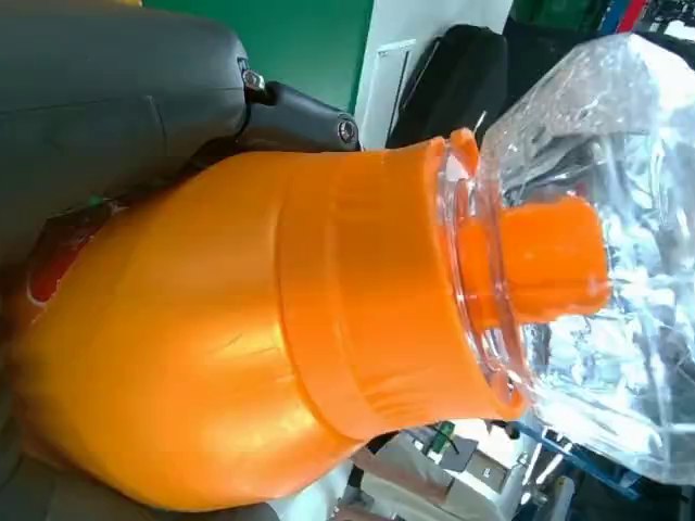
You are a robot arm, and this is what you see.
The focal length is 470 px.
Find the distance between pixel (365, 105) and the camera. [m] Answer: Maybe 0.690 metres.
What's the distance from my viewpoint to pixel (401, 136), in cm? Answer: 79.1 centimetres from the camera.
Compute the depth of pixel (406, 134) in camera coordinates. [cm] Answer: 78.5 centimetres.
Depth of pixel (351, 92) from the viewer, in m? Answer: Close to 0.641 metres.
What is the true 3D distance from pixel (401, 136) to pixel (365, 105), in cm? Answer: It comes to 12.1 centimetres.
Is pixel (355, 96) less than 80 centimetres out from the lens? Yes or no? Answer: yes
